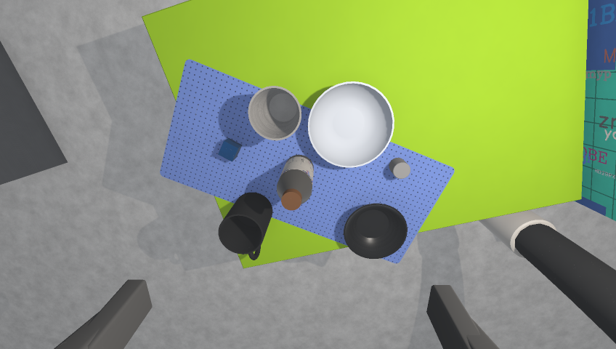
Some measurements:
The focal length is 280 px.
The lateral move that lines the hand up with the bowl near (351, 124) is 3 inches right.
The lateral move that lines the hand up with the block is 6 inches left.
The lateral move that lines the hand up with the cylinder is 7 inches right.
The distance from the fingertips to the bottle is 13 inches.
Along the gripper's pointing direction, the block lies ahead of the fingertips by 17 inches.
